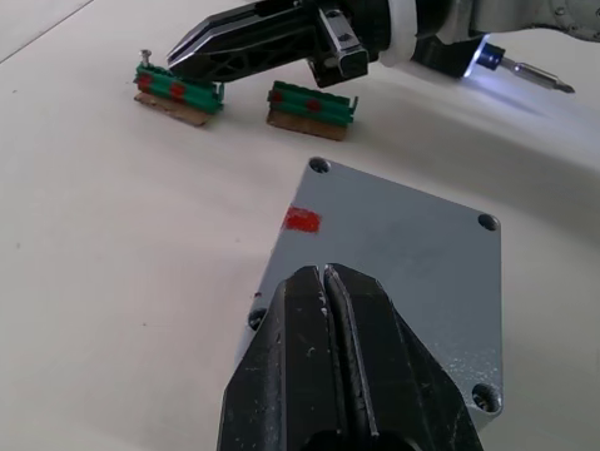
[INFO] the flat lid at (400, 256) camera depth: 15.5 centimeters
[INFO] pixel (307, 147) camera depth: 26.9 centimeters
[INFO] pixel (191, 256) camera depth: 20.7 centimeters
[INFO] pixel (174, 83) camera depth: 25.8 centimeters
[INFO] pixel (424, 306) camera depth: 14.5 centimeters
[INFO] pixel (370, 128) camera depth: 29.3 centimeters
